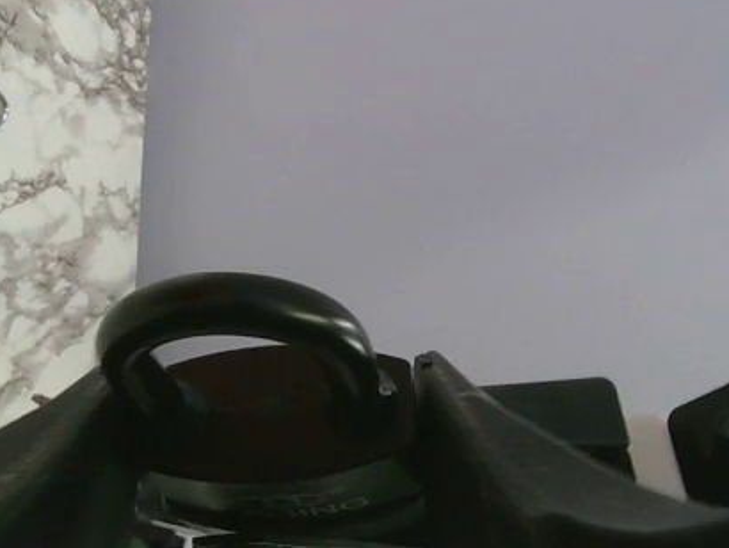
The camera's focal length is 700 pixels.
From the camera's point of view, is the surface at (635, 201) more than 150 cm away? No.
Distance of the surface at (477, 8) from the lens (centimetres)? 69.8 cm.
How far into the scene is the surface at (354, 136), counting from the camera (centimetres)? 73.5 cm.
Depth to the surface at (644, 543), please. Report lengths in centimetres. 3.7 cm.
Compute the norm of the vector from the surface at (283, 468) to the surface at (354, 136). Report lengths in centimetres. 64.4 cm.
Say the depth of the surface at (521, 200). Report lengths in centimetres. 72.6 cm.
